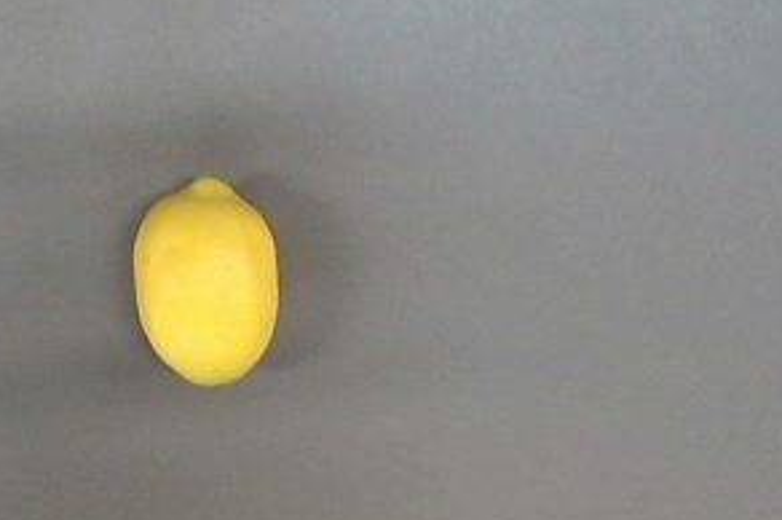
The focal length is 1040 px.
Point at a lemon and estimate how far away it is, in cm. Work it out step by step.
Position in the image: (204, 269)
Endpoints: (206, 178), (206, 384)
Size in the image = 384 − 178 = 206 px
True size ≈ 8.9 cm
Distance from the camera = focal length × true size ÷ size in the image = 1040 × 8.9 ÷ 206 = 44.9 cm
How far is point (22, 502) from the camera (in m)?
0.53
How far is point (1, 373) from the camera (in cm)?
50.7
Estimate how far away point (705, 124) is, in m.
0.46
